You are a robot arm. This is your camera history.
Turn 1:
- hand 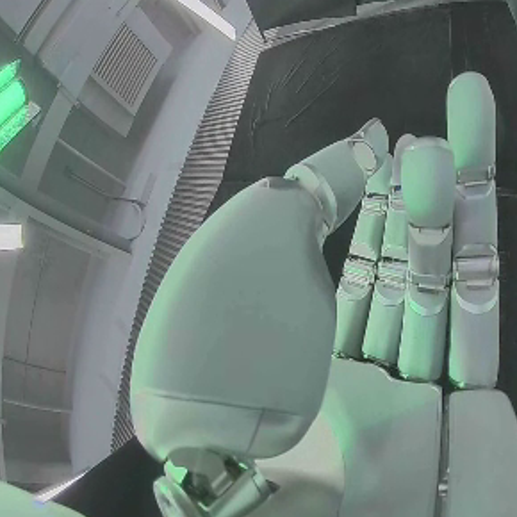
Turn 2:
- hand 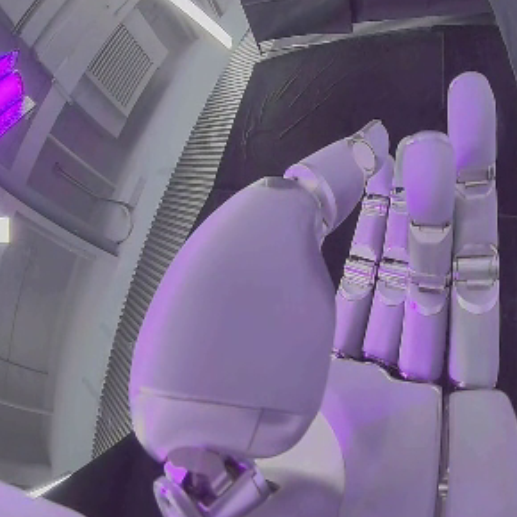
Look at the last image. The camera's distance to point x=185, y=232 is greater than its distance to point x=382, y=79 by 1 foot.
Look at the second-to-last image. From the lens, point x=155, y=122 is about 5 feet away.
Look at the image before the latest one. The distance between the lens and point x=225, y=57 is 5 feet.
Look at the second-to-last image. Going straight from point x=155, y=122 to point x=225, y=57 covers 2 feet.
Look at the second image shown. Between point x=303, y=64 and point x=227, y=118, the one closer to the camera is point x=303, y=64.
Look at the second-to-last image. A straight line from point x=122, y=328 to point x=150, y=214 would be 2 feet long.
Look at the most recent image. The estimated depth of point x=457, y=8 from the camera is 2 feet.
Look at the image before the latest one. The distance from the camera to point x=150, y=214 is 5 feet.
